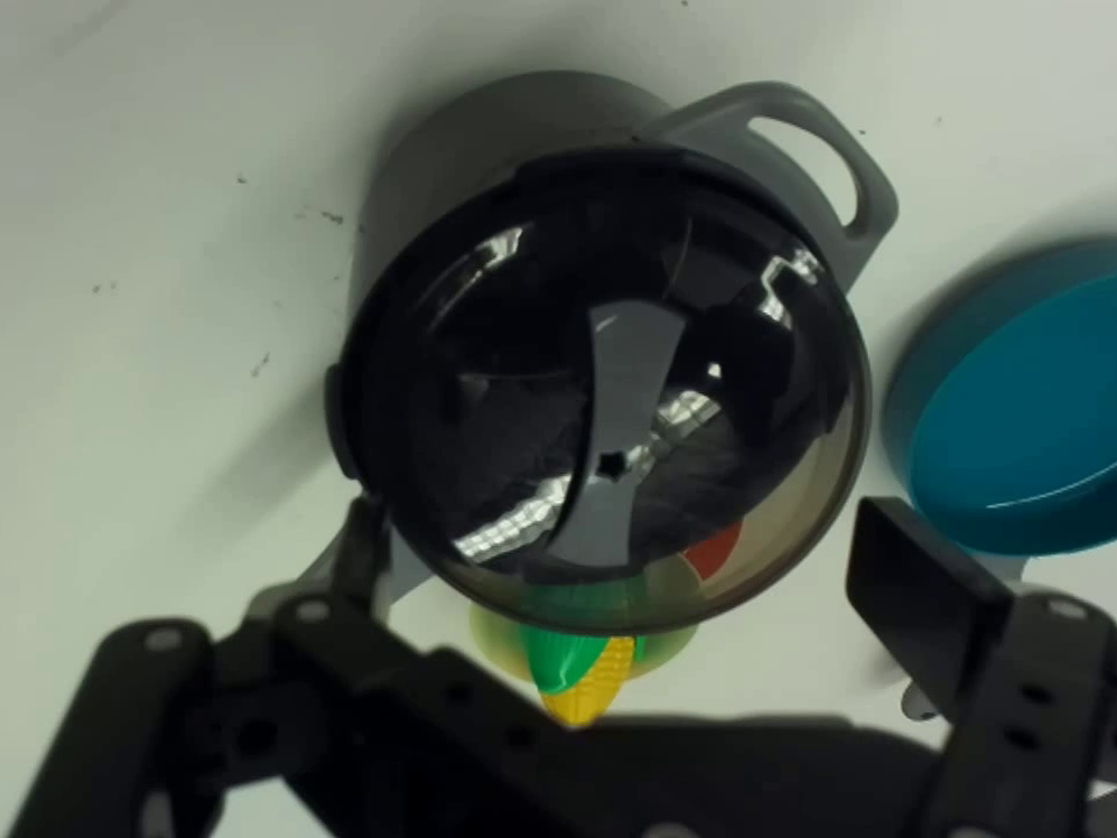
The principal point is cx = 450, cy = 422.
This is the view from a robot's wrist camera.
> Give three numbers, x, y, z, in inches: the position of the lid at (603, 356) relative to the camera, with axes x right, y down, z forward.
1.2, -0.5, 6.5
